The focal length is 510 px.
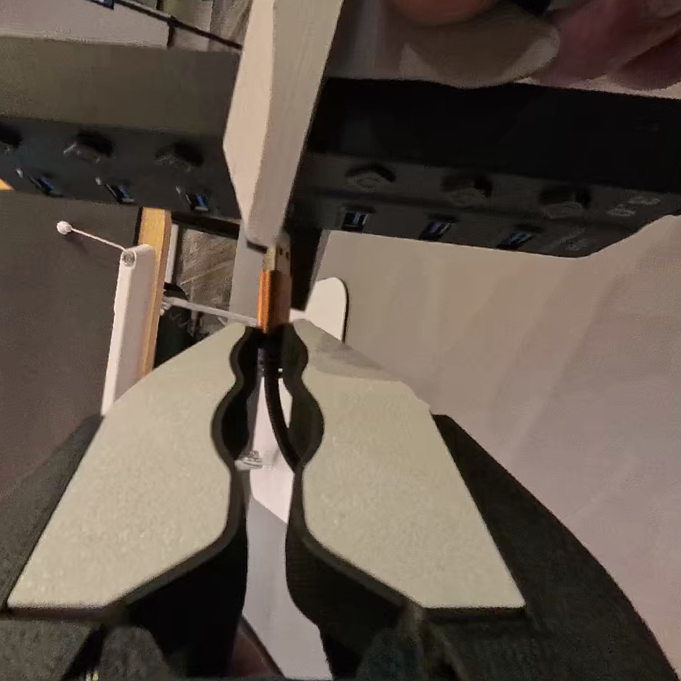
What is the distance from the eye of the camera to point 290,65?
0.091 metres

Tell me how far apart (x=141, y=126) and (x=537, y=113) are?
0.084m

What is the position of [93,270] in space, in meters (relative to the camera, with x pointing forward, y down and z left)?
(0.397, -0.058, 0.206)

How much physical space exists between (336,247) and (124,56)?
361 mm

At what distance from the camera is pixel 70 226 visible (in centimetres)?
39.9

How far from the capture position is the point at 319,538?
0.070m

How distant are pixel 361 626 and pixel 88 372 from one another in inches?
15.09

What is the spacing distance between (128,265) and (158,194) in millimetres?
261

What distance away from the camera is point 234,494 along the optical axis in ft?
0.246

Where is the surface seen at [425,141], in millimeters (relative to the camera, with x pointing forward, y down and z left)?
(115, -42, -17)

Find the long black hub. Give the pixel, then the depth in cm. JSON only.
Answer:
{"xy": [502, 149], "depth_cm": 11.6}

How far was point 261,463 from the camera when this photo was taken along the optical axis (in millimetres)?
500

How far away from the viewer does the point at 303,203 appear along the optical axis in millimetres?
140

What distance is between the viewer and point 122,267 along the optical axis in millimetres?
367

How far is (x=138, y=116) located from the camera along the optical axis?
0.108 metres
